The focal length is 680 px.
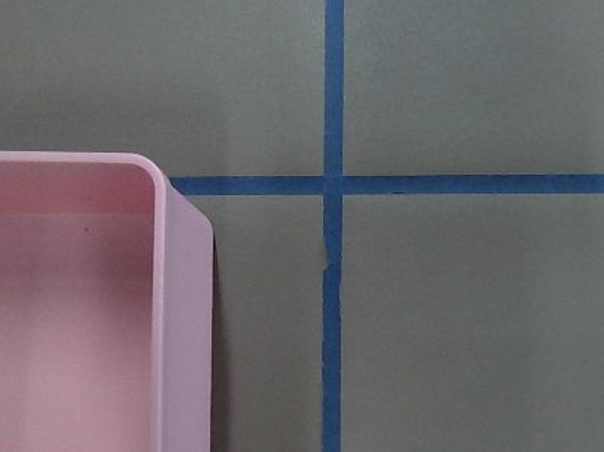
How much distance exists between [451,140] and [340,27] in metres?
0.087

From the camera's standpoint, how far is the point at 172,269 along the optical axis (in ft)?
0.929

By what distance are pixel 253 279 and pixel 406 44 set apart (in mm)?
152

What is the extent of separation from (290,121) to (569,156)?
0.152 metres

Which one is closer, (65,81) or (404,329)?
(404,329)

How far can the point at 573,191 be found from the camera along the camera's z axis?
0.352 metres

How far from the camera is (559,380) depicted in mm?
342

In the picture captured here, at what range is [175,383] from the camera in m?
0.286

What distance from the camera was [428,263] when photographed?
0.358 m

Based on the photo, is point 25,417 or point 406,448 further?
point 25,417

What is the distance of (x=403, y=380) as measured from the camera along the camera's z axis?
13.89 inches

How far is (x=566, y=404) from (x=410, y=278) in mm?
105

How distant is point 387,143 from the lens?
1.208 ft

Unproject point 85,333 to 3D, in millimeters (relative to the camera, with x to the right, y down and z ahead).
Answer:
(-115, 58, 375)

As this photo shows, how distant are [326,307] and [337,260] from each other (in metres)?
0.026

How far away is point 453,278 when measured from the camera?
0.355m

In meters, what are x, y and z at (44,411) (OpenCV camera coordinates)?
(-0.137, 0.100, 0.372)

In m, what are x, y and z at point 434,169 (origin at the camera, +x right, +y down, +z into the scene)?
(0.071, -0.031, 0.363)

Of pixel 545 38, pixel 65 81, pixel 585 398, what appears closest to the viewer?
pixel 585 398

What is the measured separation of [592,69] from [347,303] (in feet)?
0.598

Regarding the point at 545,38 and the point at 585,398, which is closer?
the point at 585,398

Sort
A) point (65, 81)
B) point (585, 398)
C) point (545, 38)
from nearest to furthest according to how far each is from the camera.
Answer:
point (585, 398) → point (545, 38) → point (65, 81)

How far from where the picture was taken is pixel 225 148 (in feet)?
1.245
